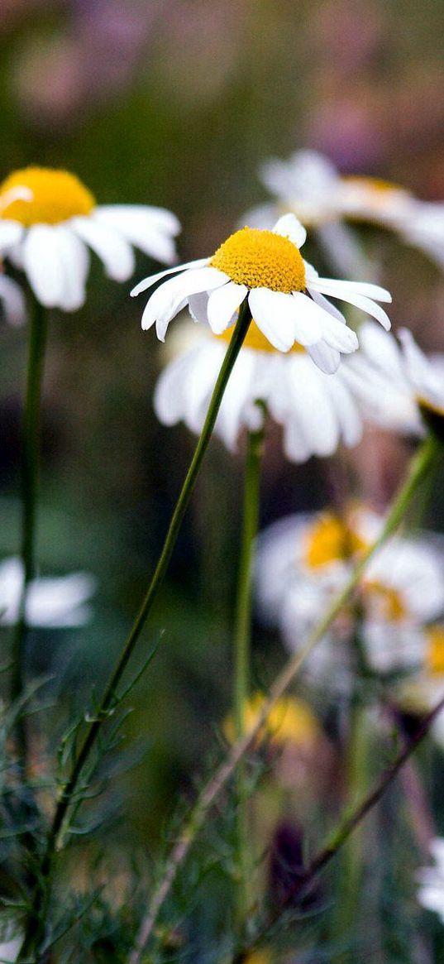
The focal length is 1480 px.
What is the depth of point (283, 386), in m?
0.244
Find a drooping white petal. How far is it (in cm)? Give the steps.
Location: (72, 267)
Edges: (66, 225), (75, 310)
Size in the image = √((75 - 66)² + (310 - 225)²) = 85 px
Real size ≈ 1.5 cm
Depth = focal length · real size / size in the image = 1480 · 1.5 / 85 = 26.1 cm
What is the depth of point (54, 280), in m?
0.240
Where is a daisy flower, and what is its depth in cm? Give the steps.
Location: (264, 293)
Edges: (141, 281), (384, 313)
Size in the image = √((384 - 141)² + (313 - 281)²) = 245 px
Real size ≈ 3.2 cm
Depth = focal length · real size / size in the image = 1480 · 3.2 / 245 = 19.3 cm
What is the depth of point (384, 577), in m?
0.328
